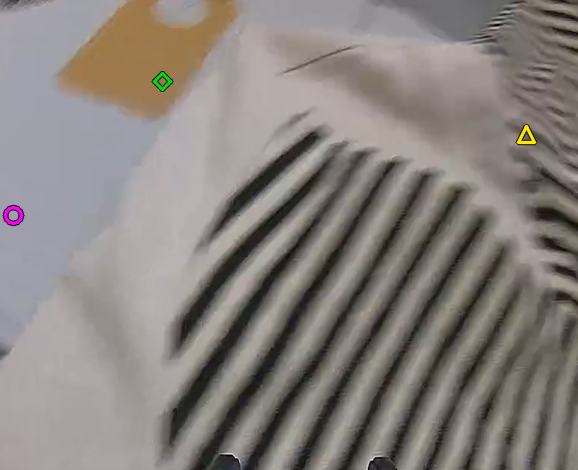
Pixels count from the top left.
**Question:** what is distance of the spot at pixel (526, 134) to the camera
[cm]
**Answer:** About 31.5 centimetres.

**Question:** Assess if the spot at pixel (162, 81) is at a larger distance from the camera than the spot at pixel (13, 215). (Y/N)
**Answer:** Y

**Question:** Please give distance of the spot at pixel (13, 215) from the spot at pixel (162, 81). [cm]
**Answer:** My estimate is 10.6 centimetres.

